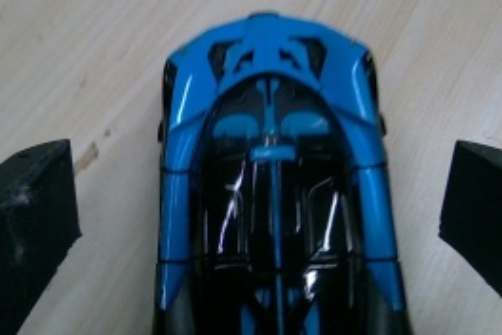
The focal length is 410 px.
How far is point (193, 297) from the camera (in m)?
0.100
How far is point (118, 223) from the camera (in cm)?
14.1
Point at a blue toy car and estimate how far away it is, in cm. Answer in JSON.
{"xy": [280, 286], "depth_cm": 9.5}
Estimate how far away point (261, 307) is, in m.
0.095
